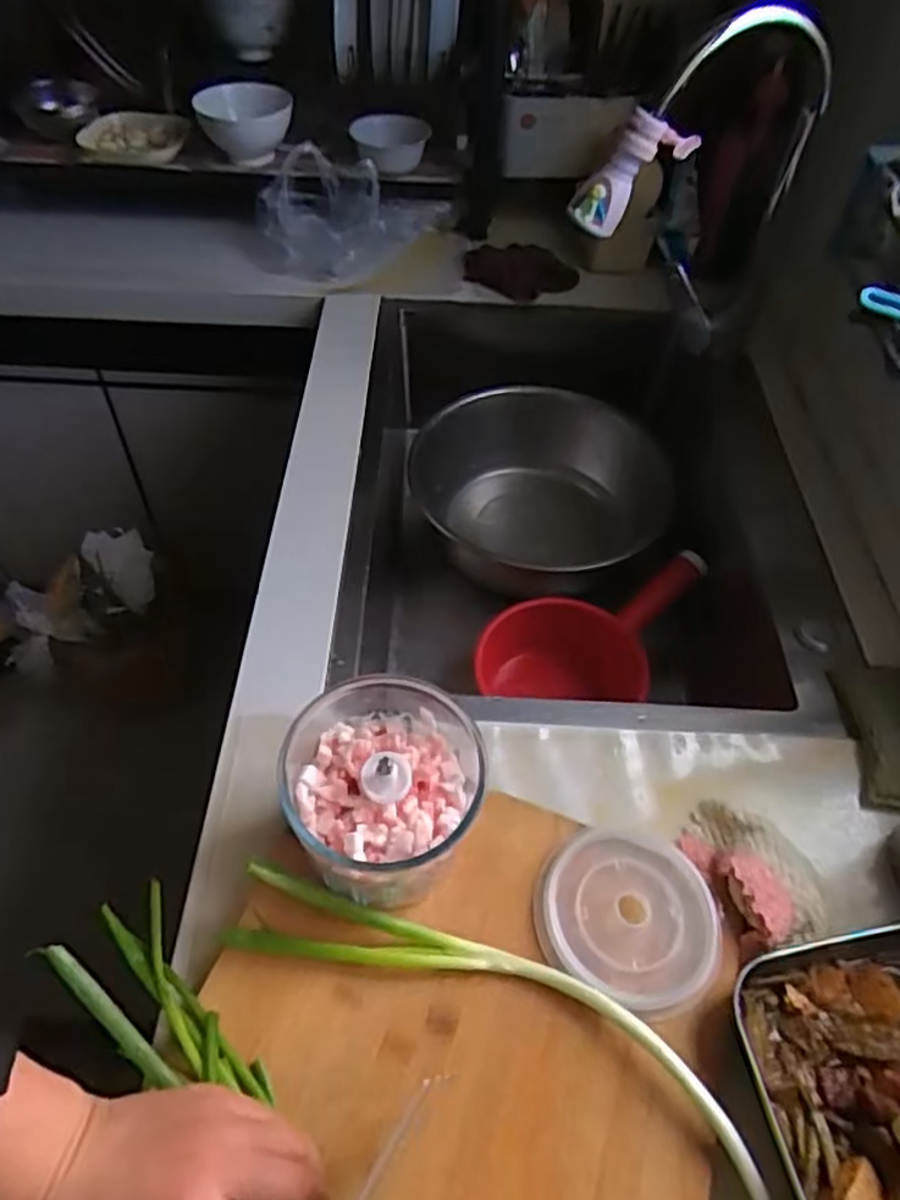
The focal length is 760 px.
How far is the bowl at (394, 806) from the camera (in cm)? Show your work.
Edges: (381, 675), (382, 909)
Physical span ≈ 14.6 cm
Span in the image = sqrt((382 - 381)^2 + (909 - 675)^2) = 234 px
Distance from the camera = focal length * physical span / span in the image = 760 * 14.6 / 234 = 47.4 cm
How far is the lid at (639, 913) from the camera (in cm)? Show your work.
Edges: (637, 833), (637, 1016)
Physical span ≈ 11.6 cm
Span in the image = 1016 - 833 = 183 px
Distance from the camera = focal length * physical span / span in the image = 760 * 11.6 / 183 = 48.2 cm
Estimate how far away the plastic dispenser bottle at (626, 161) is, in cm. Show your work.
Edges: (670, 125), (589, 235)
Physical span ≈ 12.2 cm
Span in the image = sqrt((670 - 589)^2 + (235 - 125)^2) = 137 px
Distance from the camera = focal length * physical span / span in the image = 760 * 12.2 / 137 = 67.7 cm
